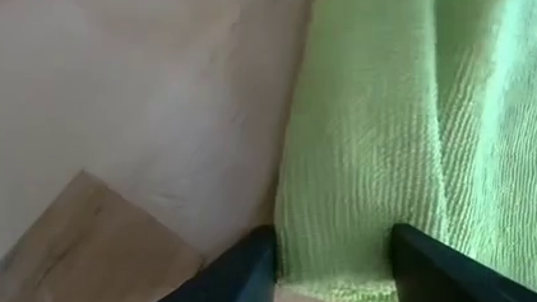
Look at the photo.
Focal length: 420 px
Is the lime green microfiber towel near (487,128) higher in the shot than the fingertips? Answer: Yes.
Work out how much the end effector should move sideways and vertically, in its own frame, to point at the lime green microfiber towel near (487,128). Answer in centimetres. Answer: You'd move 5.4 centimetres right and 2.1 centimetres up.
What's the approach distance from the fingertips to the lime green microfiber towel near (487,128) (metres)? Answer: 0.038 metres.
